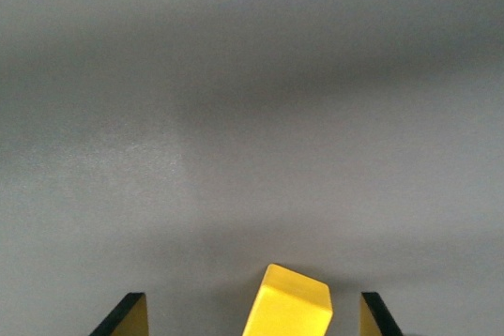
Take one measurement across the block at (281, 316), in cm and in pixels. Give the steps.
Real span ≈ 5.0 cm
Edge pixels: (253, 305), (325, 334)
Span in pixels = √((325 - 253)² + (334 - 305)²) = 78 px
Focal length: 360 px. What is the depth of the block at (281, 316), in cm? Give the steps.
Distance = focal length · real span / span in pixels = 360 · 5.0 / 78 = 23.1 cm
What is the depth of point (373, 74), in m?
0.273
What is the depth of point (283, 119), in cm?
28.0
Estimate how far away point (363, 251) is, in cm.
28.2
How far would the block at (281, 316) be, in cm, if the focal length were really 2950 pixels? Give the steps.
Distance = focal length · real span / span in pixels = 2950 · 5.0 / 78 = 189.1 cm
